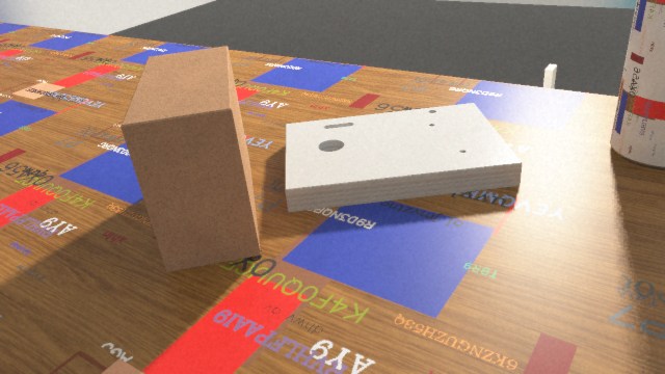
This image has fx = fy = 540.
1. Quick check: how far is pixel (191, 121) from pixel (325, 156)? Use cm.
13.5 centimeters.
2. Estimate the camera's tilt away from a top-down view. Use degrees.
59°.
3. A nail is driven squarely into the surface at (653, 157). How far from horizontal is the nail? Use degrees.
0°.
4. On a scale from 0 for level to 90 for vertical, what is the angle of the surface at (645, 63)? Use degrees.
90°.
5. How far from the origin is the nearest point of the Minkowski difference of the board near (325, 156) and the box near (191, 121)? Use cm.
2.2 centimeters.
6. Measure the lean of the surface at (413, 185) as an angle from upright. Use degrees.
0°.
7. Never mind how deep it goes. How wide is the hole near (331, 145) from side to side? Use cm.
2.0 centimeters.
